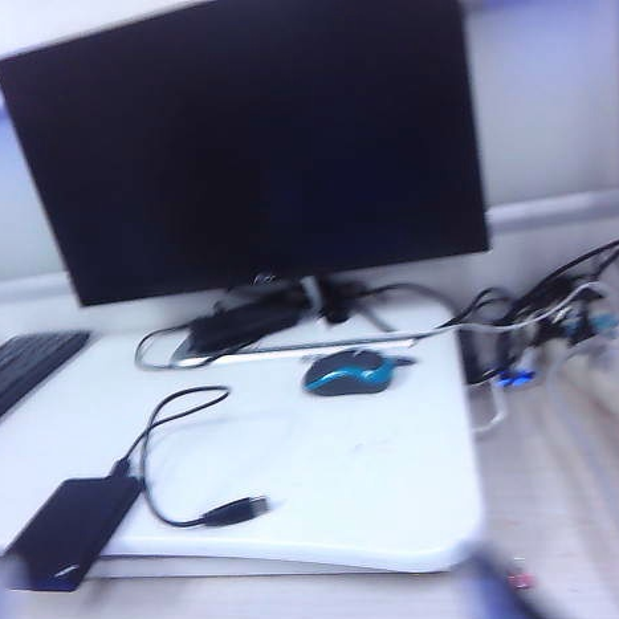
How far forward is the portable hard drive at column 72, row 530, measured from the fingertips along where the gripper points? Report lengths in centimeters. Answer in JSON.
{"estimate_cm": 25.9}

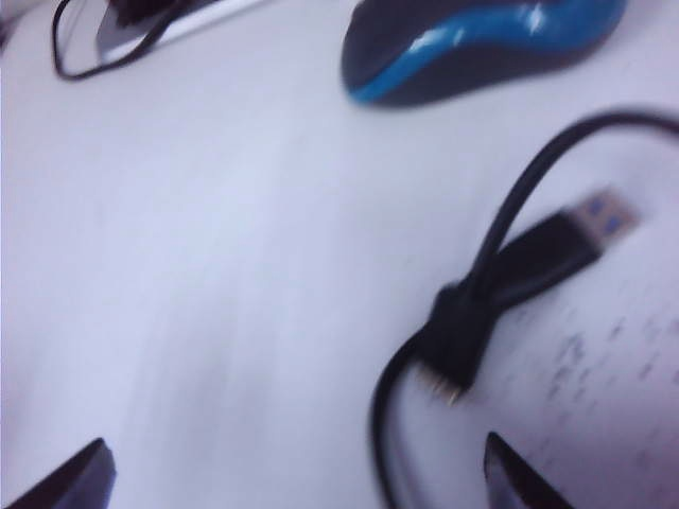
How far forward is the blue-and-black mouse at column 476, row 44, measured from the fingertips along where the gripper points? Report lengths in centimeters. Answer in JSON.
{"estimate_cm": 9.7}

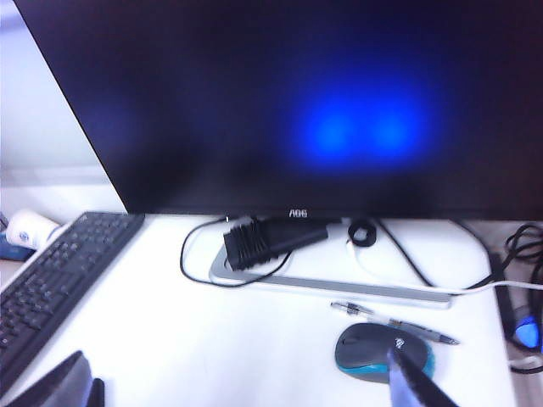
How far forward is the blue-and-black mouse at column 383, row 349, measured from the fingertips along where the gripper points? Report lengths in centimeters. Answer in JSON.
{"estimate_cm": 18.7}

